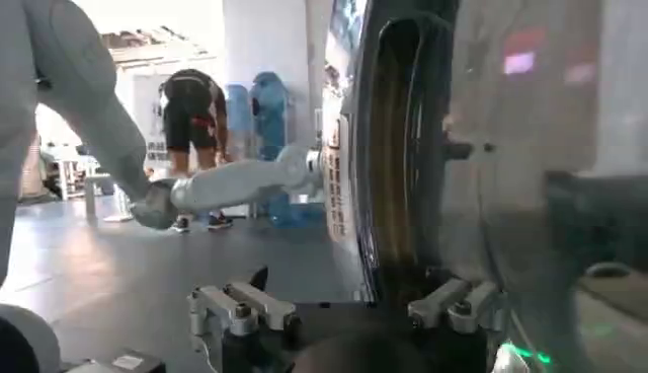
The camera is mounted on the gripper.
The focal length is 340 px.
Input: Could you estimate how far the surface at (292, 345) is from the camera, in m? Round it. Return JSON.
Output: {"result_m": 0.13}
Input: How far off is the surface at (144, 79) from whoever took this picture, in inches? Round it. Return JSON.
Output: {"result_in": 73}
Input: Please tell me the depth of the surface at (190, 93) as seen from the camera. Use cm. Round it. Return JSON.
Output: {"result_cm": 174}
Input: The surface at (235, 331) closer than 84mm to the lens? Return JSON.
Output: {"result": false}
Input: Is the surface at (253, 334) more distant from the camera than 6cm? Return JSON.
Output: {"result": true}
